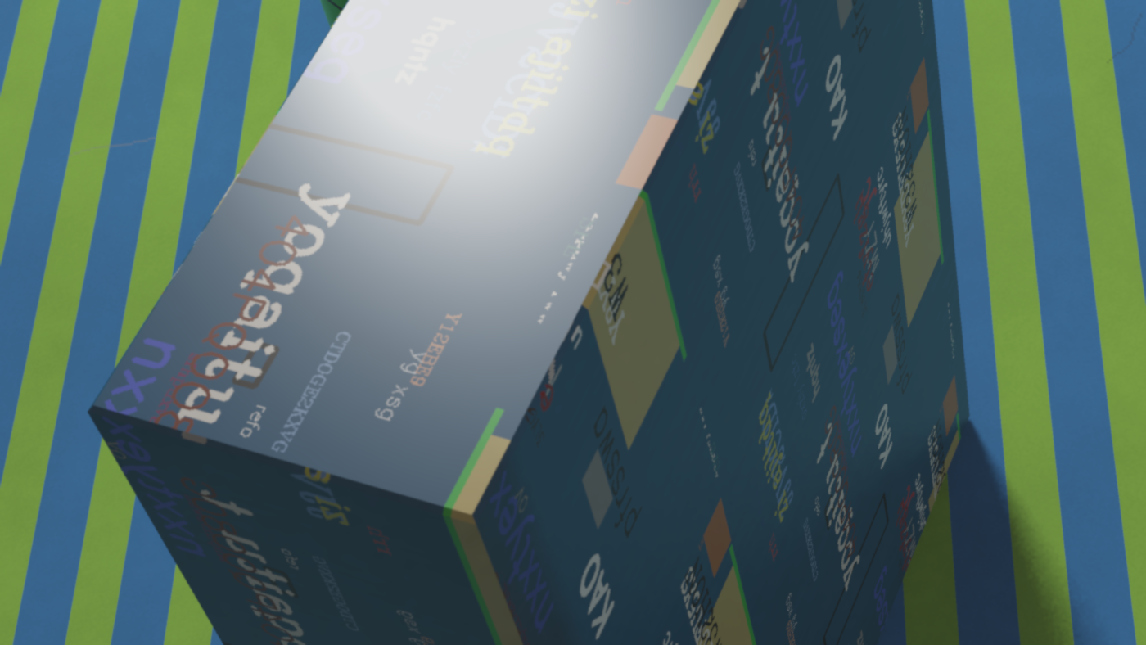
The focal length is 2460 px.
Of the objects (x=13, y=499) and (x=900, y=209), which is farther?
(x=13, y=499)

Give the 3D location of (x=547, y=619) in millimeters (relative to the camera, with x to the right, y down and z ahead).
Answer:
(-4, 41, 340)

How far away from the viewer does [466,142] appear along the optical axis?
0.349m

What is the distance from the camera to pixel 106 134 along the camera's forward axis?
65.1 centimetres

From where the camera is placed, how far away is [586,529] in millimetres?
346

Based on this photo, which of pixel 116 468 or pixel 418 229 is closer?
pixel 418 229

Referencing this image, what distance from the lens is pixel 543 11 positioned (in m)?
0.362

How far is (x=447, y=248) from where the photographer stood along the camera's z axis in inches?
13.29

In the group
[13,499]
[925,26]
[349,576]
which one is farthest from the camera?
[13,499]

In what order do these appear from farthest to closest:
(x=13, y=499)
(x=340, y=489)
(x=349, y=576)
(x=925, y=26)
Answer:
(x=13, y=499)
(x=925, y=26)
(x=349, y=576)
(x=340, y=489)

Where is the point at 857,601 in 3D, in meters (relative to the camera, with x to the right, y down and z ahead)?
(0.057, 0.056, 0.495)

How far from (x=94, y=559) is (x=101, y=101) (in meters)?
0.147

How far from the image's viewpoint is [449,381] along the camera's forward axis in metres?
0.324

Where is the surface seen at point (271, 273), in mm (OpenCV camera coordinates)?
(-42, -7, 340)

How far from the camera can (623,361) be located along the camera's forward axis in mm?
344

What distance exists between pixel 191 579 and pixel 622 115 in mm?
95

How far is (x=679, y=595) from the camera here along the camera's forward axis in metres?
0.390

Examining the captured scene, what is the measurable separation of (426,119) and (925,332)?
6.78 inches

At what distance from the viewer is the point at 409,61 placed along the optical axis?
0.360m

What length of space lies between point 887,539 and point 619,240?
0.625 feet

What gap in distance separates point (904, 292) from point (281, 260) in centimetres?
16.8
